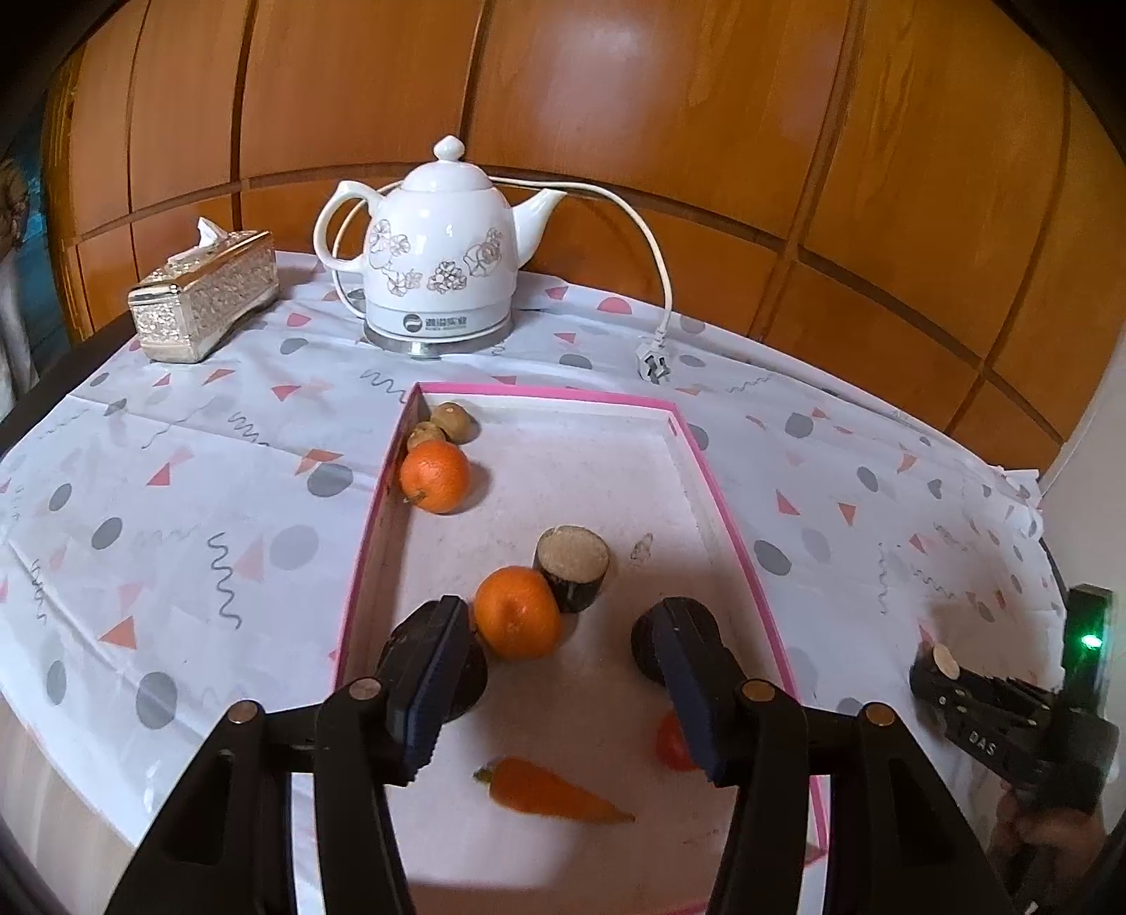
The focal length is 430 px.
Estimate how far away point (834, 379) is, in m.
0.466
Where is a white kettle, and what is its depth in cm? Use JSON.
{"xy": [447, 245], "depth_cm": 30.1}
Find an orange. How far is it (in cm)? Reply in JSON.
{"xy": [518, 621], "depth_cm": 16.3}
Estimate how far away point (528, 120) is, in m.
0.338
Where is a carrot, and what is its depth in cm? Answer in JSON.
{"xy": [521, 786], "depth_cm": 12.8}
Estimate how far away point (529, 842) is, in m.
0.125
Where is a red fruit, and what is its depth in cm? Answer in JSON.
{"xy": [674, 754], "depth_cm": 14.4}
